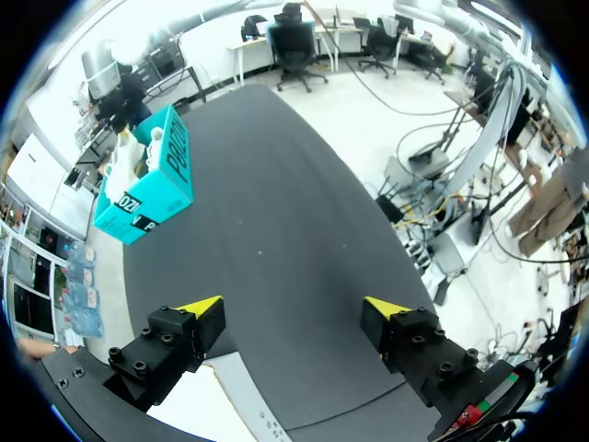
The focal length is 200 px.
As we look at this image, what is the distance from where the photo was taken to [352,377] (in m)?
0.27

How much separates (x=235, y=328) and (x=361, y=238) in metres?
0.31

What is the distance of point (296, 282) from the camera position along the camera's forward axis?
356 millimetres

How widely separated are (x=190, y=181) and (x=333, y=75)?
275.7cm

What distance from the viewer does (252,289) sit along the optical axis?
359 millimetres

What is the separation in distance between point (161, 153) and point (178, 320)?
44.6 cm

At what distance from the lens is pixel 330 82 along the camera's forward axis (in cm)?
205.2

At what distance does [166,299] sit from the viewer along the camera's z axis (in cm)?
36.4

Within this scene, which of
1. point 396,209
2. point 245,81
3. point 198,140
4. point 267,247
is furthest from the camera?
point 245,81

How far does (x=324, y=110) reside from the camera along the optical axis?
1754mm

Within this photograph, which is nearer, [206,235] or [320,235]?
[320,235]

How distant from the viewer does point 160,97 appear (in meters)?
1.97

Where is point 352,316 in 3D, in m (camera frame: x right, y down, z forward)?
(0.104, 0.164, 0.316)

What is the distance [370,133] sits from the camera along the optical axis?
155.0cm

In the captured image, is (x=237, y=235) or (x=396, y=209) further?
(x=396, y=209)

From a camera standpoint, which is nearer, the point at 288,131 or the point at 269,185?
the point at 269,185

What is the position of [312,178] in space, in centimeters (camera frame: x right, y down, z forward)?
(4.1, -11.3, 45.0)

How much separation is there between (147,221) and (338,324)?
0.53 m

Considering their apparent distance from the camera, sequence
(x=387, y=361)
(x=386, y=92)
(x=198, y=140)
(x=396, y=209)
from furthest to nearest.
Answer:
(x=386, y=92) → (x=396, y=209) → (x=198, y=140) → (x=387, y=361)

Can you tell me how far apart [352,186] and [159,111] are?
0.71 meters

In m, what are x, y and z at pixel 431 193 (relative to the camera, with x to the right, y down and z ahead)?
(0.857, -0.202, 0.996)

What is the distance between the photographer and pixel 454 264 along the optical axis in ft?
2.50

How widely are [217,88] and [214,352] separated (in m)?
3.38
